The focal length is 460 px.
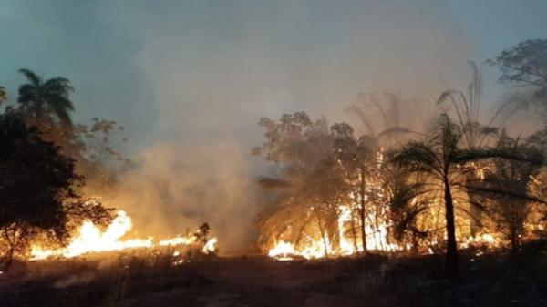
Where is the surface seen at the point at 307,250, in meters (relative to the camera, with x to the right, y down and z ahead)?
(2.11, 5.96, 28.42)

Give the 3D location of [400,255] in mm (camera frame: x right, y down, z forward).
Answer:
(5345, 4291, 19375)

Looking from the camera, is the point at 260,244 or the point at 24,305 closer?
the point at 24,305

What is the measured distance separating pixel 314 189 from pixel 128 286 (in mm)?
13738

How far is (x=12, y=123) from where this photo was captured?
17906mm

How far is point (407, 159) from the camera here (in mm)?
13984

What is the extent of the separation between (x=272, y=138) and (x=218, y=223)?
11.1 meters

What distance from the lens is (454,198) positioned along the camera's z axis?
49.7 ft

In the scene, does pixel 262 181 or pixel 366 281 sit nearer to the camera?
pixel 366 281

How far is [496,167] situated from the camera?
57.2ft

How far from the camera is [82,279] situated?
52.7 feet

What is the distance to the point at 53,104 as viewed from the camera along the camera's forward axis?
3102cm

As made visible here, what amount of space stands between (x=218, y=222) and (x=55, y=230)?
24153mm

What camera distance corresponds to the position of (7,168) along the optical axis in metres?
15.3

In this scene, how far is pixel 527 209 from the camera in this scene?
1591cm

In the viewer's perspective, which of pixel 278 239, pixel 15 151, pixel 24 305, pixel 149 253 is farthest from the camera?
pixel 278 239

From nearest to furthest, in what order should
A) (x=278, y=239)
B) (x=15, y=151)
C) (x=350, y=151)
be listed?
1. (x=15, y=151)
2. (x=350, y=151)
3. (x=278, y=239)

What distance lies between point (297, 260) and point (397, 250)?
5615mm

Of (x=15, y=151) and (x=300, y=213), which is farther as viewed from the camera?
(x=300, y=213)

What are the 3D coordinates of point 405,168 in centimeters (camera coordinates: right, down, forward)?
(417, 46, 1458)

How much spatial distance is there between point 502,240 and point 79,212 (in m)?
16.2

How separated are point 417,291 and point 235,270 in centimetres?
1096

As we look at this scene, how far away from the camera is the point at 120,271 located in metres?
16.5
